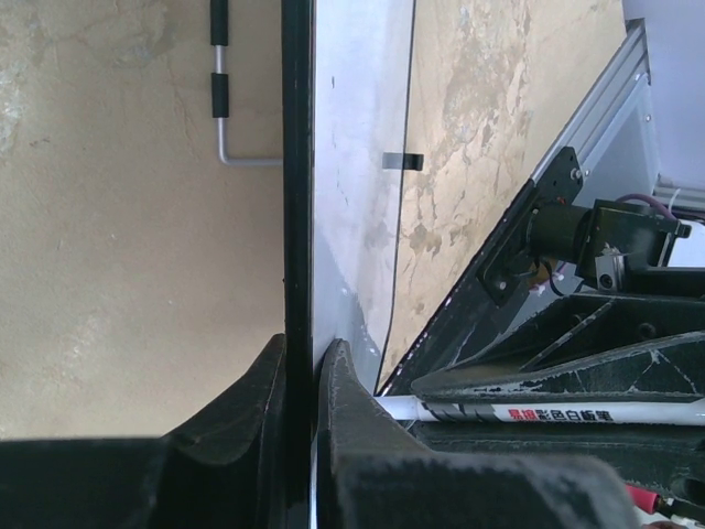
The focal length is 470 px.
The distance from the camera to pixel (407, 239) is 0.443 m.
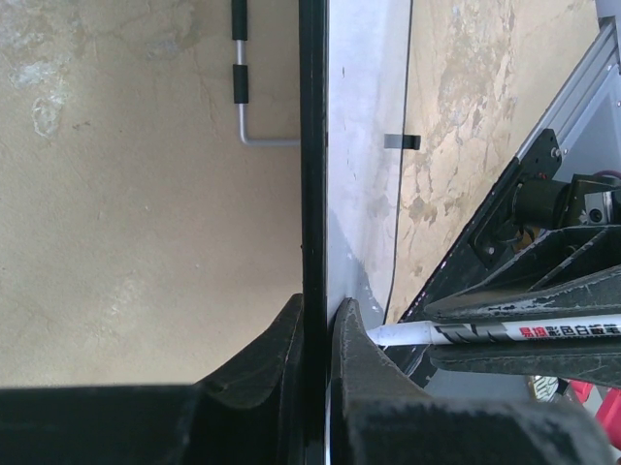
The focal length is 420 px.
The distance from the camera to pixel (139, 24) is 0.259 m.
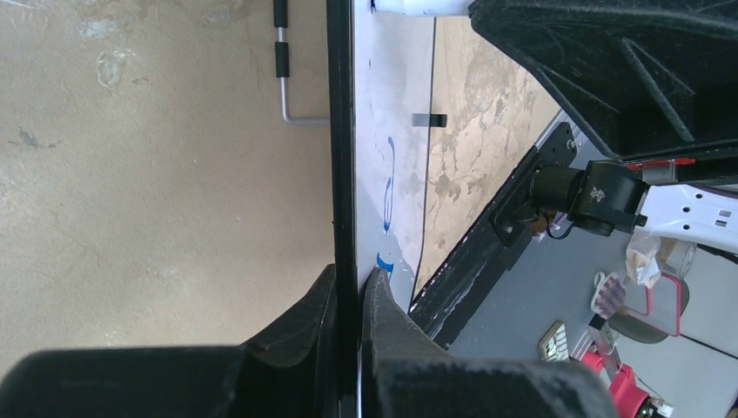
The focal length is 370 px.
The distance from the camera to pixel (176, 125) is 0.264 m.
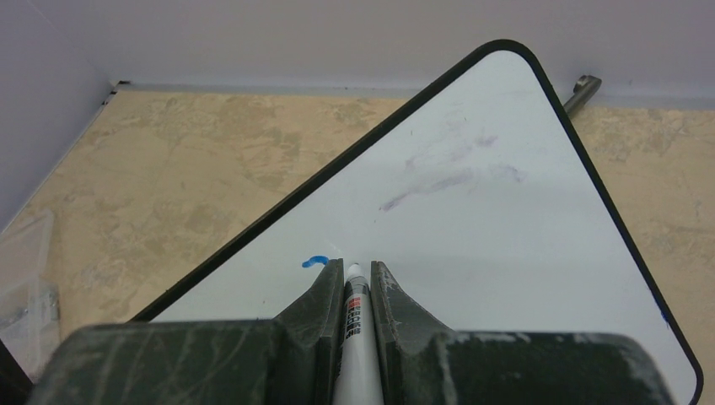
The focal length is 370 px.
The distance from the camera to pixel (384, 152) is 0.184 m.
